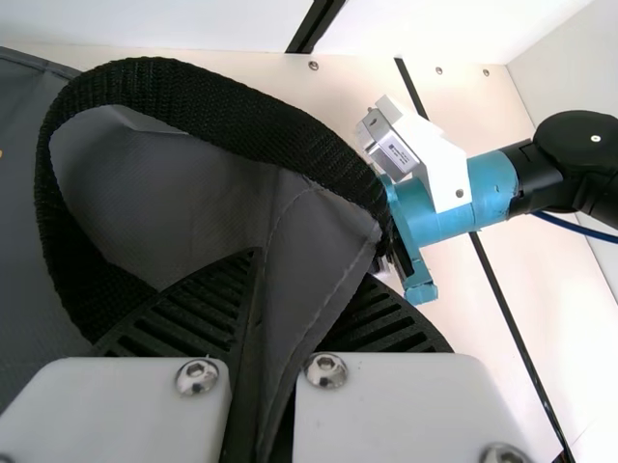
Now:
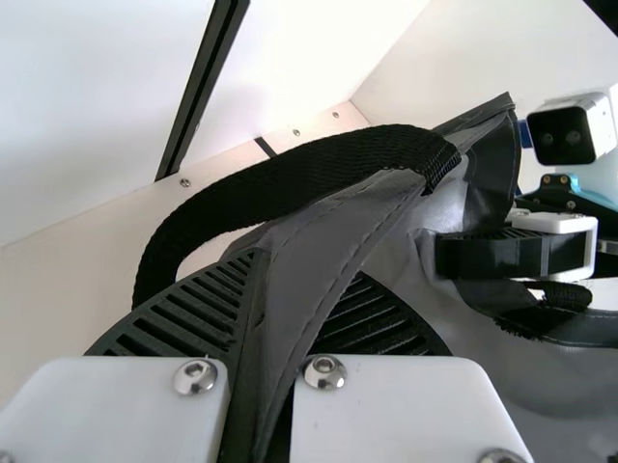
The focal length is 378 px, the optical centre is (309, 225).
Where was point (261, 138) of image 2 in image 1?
[401, 60]
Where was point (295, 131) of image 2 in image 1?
[438, 69]
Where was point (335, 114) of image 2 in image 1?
[486, 71]
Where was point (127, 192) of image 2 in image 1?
[258, 51]
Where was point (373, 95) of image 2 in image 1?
[536, 64]
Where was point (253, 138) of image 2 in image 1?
[393, 56]
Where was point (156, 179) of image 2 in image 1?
[287, 52]
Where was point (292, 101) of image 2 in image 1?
[449, 27]
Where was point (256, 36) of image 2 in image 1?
out of view
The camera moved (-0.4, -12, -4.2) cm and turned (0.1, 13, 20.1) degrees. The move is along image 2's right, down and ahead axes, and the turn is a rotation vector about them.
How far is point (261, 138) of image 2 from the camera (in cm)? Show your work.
Match in image 1: (401, 60)
Lens distortion: small
Without the rotation = (401, 60) rotated by (-0.1, -13, -20.1) degrees = (254, 56)
Parallax in y = 56 − 138 = -82 px
Pixels from centre = 56 − 225 = -169 px
Depth = (focal length × move down − pixels from centre × move ahead) / parallax = (378 × (-12) − (-169) × (-4.2)) / (-82) = (-4536 − 709.8) / (-82) = -5245.8 / (-82) = 64.0 cm
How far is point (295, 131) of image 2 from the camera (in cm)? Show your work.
Match in image 1: (438, 69)
Lens distortion: small
Without the rotation = (438, 69) rotated by (-0.1, -13, -20.1) degrees = (291, 56)
Parallax in y = 56 − 131 = -75 px
Pixels from centre = 56 − 225 = -169 px
Depth = (focal length × move down − pixels from centre × move ahead) / parallax = (378 × (-12) − (-169) × (-4.2)) / (-75) = (-4536 − 709.8) / (-75) = -5245.8 / (-75) = 69.9 cm
